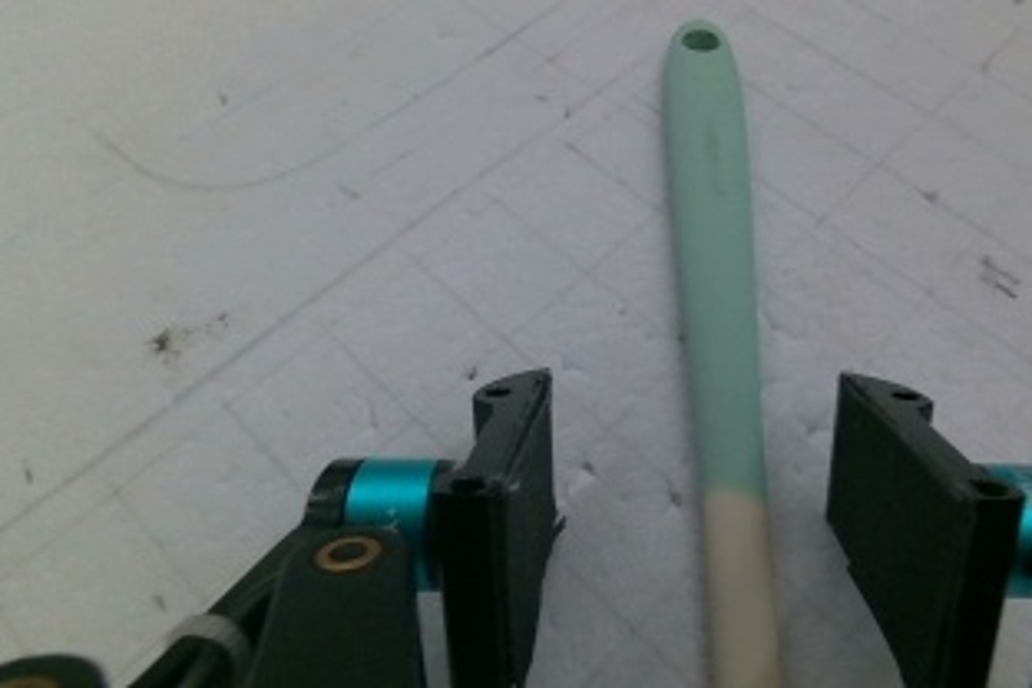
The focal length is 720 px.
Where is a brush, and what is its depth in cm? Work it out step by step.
Position in the image: (726, 382)
Opposite edges: (689, 410), (758, 405)
Span in pixels = sqrt((758 - 689)**2 + (410 - 405)**2) = 69 px
Physical span ~ 1.1 cm
Distance from the camera = focal length * physical span / span in pixels = 720 * 1.1 / 69 = 11.5 cm
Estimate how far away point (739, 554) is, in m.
0.106
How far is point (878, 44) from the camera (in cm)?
16.0
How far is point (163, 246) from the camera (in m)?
0.133
